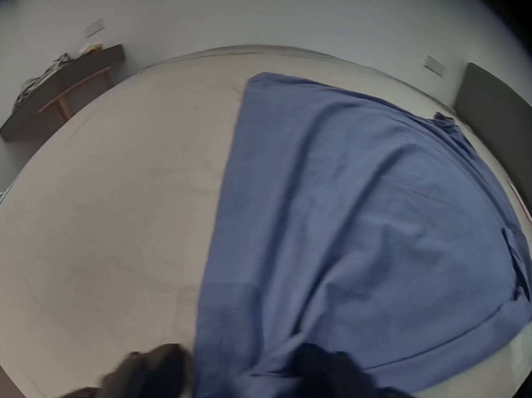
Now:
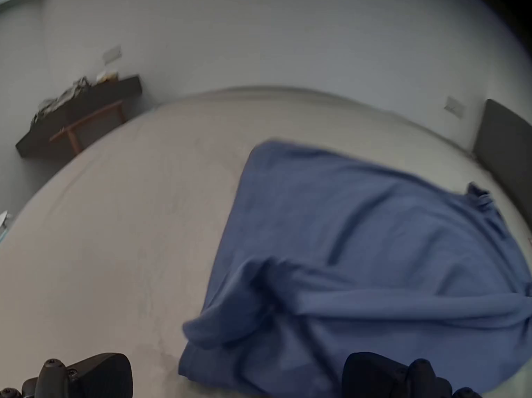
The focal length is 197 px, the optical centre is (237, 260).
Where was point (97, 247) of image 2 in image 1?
[132, 136]
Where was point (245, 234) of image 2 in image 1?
[257, 112]
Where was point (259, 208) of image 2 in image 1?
[263, 103]
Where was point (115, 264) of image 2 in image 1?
[154, 138]
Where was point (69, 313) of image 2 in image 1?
[111, 174]
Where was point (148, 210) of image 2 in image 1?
[174, 112]
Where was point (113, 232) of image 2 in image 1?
[146, 127]
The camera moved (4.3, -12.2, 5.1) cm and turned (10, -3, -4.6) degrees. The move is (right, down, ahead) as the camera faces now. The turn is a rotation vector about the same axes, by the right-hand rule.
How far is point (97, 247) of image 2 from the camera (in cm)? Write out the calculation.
Match in image 1: (132, 136)
Lens distortion: too large to triangulate
Depth ≈ 18.9 cm
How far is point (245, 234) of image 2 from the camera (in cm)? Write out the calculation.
Match in image 1: (257, 112)
Lens distortion: too large to triangulate
Depth ≈ 18.0 cm
